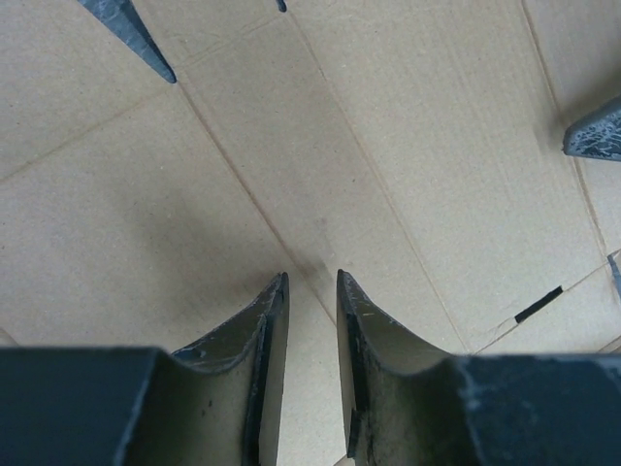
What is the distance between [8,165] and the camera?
0.12m

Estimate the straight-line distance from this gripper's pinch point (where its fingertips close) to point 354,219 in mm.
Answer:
32

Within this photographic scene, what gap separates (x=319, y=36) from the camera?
5.58 inches

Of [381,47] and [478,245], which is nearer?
[381,47]

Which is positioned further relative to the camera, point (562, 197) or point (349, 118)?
point (562, 197)

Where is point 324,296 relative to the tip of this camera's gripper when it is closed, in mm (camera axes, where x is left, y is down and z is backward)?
(-6, 7, -10)

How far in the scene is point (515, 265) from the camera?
0.19 meters

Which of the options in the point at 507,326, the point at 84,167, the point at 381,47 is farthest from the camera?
the point at 507,326

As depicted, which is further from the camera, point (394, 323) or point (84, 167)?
point (84, 167)

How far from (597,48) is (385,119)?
0.12m

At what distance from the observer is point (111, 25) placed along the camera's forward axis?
4.71 inches

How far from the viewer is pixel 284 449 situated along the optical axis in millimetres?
162

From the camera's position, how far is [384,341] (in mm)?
82

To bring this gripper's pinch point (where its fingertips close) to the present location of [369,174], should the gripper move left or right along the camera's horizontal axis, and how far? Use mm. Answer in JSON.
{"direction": "right", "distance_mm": 24}

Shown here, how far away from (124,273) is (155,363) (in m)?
0.11

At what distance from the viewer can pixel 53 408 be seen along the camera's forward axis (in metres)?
0.03

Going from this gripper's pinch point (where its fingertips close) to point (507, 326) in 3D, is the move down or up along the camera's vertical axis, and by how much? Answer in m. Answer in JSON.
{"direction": "down", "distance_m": 0.028}

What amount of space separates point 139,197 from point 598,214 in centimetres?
22.1

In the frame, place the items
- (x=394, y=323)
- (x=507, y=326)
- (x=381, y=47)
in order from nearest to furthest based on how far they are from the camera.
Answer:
(x=394, y=323) → (x=381, y=47) → (x=507, y=326)

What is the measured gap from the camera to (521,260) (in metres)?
0.19

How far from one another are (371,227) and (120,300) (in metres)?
0.10

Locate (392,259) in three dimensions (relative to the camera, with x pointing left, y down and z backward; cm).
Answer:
(-3.3, 1.1, -16.7)

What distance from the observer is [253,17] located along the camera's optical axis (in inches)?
5.25

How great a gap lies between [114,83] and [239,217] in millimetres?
60

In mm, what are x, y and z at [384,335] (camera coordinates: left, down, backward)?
(-16, 23, -87)

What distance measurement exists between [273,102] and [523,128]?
118 millimetres

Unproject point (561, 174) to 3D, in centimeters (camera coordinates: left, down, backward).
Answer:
(-12.2, -3.0, -18.7)
